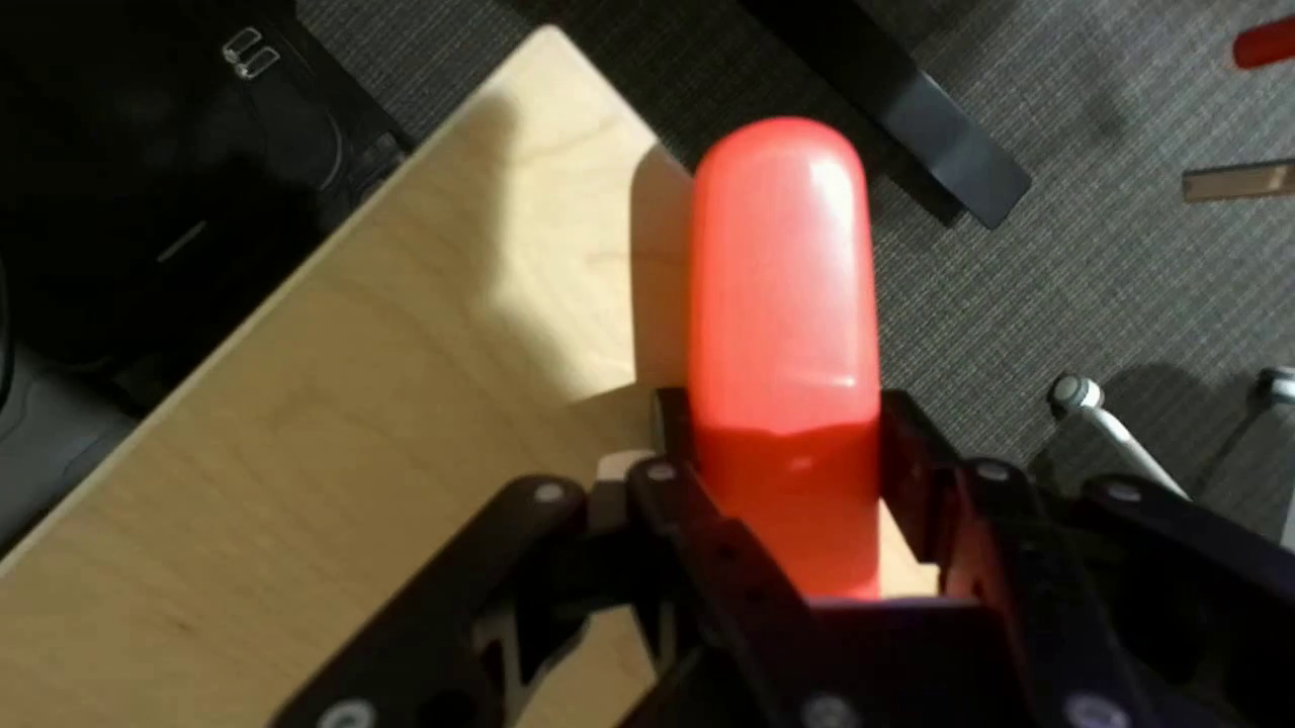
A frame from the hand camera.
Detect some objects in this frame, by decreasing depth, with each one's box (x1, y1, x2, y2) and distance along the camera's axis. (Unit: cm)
silver metal chair leg: [1048, 375, 1190, 500], 104.8 cm
black metal table leg: [742, 0, 1031, 229], 88.5 cm
black bag: [0, 0, 410, 380], 62.5 cm

